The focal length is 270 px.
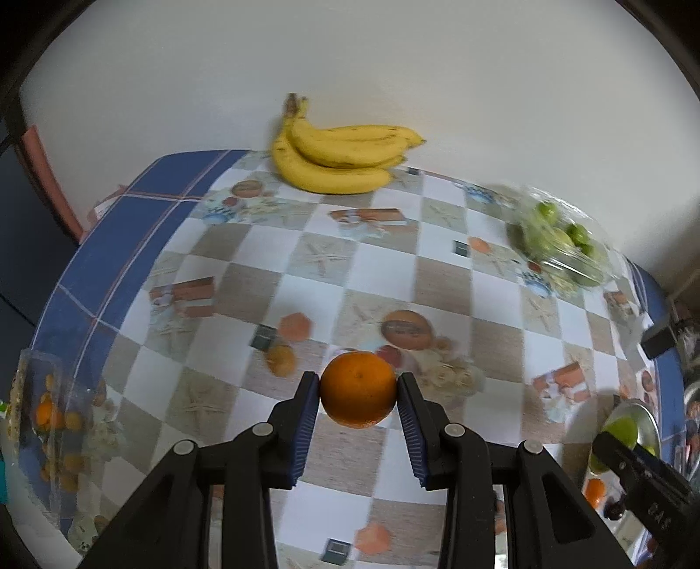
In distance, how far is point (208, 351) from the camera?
0.756ft

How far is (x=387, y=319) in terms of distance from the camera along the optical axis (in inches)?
10.12

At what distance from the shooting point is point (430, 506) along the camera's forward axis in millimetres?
175

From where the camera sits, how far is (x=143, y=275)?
0.267m

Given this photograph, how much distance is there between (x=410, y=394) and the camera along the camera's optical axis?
0.093 metres

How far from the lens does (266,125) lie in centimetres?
36.9

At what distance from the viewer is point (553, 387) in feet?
0.747

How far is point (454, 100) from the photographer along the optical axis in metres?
0.283

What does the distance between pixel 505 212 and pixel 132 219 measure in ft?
2.017

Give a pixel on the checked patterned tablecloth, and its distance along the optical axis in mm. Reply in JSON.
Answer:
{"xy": [271, 272], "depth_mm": 276}

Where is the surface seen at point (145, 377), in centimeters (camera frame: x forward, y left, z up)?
(20.9, 21.6, -7.1)

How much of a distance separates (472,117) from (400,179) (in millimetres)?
155

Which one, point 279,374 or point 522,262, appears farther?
point 522,262

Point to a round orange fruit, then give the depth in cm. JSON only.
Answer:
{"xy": [358, 388], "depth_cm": 10.5}

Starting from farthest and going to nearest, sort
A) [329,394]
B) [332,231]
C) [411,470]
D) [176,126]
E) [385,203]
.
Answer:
[176,126] > [385,203] > [332,231] > [411,470] > [329,394]

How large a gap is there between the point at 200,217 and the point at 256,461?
14.19 inches

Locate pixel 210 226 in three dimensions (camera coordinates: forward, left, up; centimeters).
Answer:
(30.7, 19.0, 10.8)

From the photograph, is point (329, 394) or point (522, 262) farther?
point (522, 262)

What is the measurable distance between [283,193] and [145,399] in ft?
1.017
